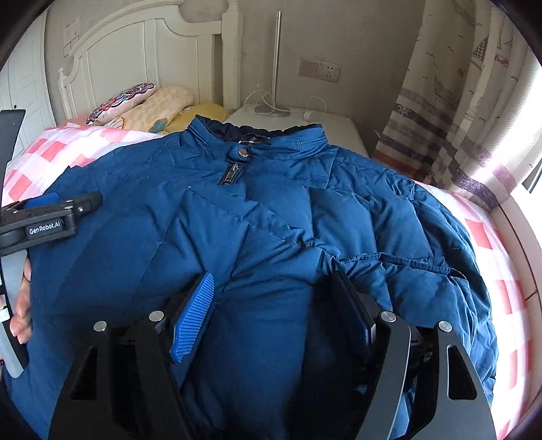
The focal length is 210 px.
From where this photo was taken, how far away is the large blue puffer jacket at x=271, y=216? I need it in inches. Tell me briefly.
5.3 in from the camera.
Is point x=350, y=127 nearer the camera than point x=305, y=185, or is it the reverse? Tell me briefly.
Point x=305, y=185, by the look of it.
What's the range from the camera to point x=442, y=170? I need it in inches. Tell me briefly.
Looks like 16.1 in.
